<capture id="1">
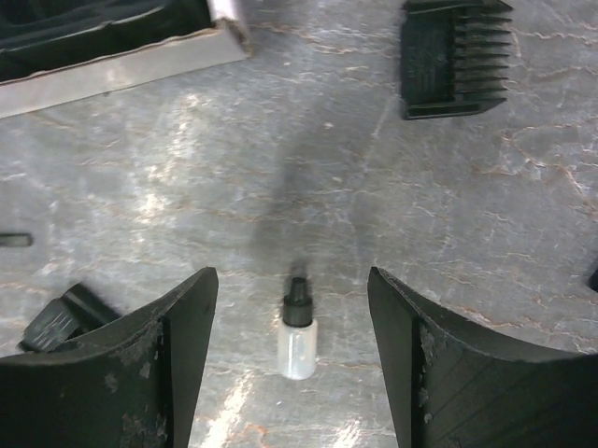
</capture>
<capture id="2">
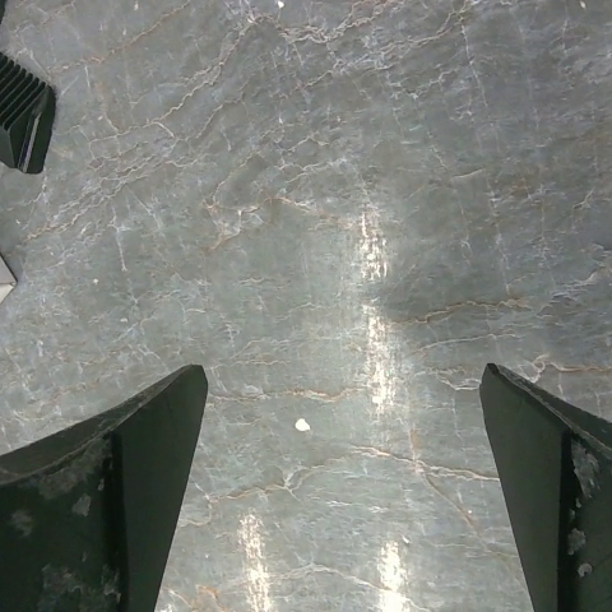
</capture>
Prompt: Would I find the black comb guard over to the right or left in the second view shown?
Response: Left.

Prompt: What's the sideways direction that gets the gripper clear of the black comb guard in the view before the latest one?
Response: Left.

